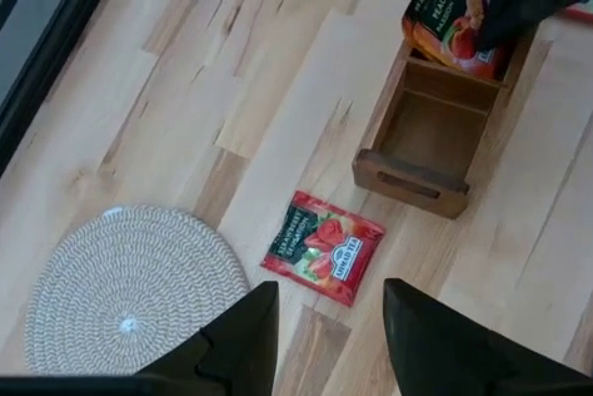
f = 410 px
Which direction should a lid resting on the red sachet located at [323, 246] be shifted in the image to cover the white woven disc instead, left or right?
left

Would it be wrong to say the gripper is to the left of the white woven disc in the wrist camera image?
yes

